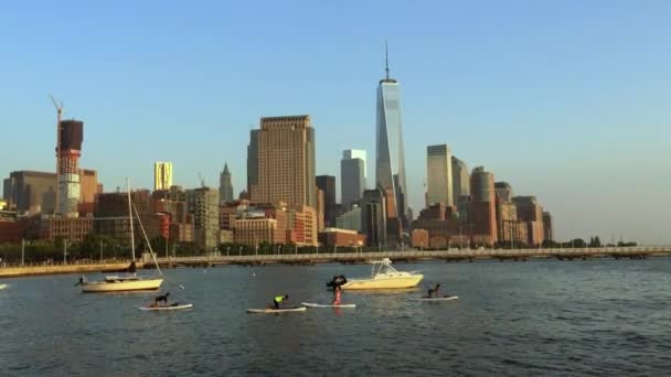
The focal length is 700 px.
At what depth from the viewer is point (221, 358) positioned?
147 feet

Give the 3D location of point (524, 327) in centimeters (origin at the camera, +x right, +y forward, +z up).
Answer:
(1545, 5734, -1140)

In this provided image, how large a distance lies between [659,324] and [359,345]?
92.1ft

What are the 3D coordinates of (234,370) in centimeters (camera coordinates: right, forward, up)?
(-585, 4069, -1058)

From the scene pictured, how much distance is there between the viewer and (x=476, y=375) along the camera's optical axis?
38.3 meters

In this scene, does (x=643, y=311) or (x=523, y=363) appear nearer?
(x=523, y=363)

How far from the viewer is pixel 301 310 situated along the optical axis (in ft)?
231

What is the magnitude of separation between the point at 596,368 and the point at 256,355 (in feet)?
68.1

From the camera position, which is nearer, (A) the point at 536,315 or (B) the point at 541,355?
(B) the point at 541,355

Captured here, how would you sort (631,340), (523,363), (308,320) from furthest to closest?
(308,320)
(631,340)
(523,363)

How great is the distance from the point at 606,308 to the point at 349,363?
4248cm

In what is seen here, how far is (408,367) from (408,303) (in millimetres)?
39274

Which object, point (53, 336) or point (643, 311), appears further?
point (643, 311)

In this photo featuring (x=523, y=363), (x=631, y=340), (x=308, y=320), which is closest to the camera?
(x=523, y=363)

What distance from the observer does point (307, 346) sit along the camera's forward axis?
160 ft

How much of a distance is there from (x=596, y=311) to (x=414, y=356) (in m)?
34.2

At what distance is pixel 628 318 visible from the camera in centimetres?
6462

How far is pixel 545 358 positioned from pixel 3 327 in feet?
155

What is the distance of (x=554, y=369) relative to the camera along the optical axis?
39844mm

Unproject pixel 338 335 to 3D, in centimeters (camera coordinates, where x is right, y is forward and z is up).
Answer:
(21, 5391, -1131)

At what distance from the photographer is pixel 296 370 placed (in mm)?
40219

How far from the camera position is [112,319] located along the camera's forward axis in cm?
6844

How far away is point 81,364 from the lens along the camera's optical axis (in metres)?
43.2
